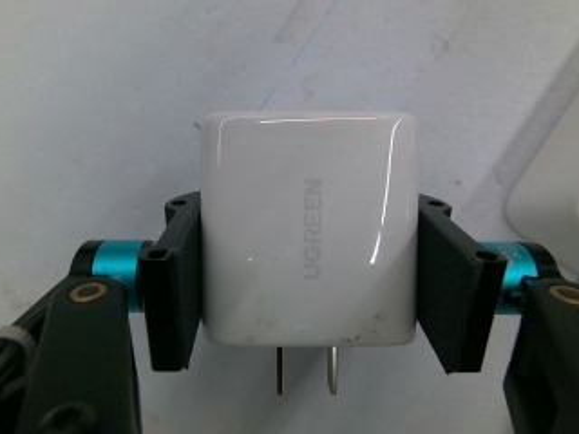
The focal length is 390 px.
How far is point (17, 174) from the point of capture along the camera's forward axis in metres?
0.120

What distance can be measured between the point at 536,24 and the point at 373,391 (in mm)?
129

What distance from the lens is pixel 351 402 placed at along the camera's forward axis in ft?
0.410

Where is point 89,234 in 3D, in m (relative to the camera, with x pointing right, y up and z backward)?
(-0.063, -0.005, -0.121)

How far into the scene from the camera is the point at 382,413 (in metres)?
0.125

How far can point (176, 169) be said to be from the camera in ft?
0.403

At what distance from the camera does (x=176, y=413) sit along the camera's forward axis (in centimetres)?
12.1

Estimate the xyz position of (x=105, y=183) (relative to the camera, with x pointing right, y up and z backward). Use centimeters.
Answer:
(-5.8, 1.1, -12.1)

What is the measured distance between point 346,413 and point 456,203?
0.075 m

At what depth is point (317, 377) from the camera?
124mm

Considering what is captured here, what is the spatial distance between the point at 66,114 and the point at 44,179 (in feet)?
0.072

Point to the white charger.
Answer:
[306,225]

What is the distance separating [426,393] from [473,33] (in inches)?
4.59

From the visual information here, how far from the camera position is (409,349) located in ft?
0.415

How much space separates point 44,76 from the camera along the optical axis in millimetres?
121
